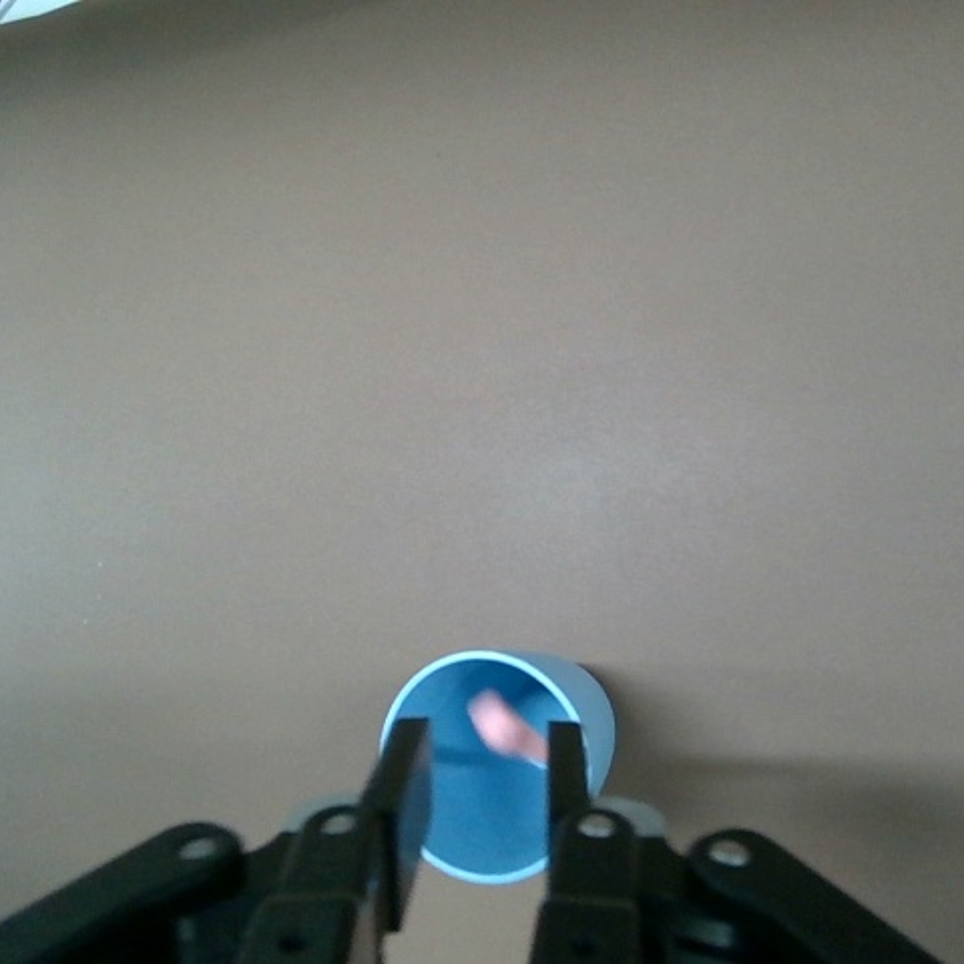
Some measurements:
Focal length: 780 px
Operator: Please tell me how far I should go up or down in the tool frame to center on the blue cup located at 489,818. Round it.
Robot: 3 in down
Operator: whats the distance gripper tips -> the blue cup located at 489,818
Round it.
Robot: approx 5 in
